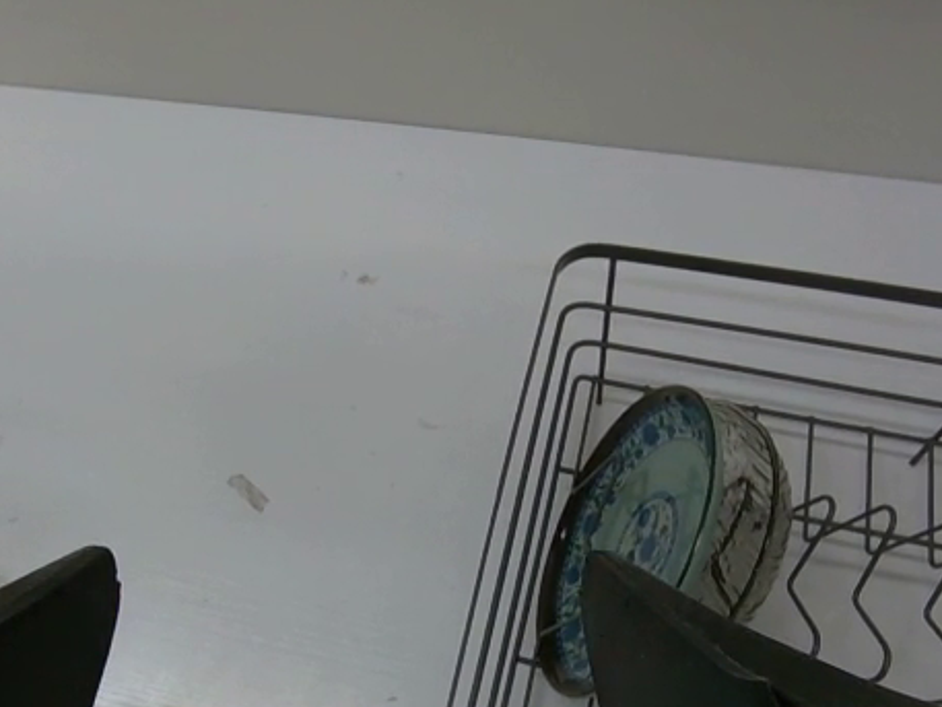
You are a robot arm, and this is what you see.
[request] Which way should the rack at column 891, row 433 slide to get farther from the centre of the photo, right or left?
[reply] right
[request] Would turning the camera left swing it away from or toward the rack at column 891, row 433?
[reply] away from
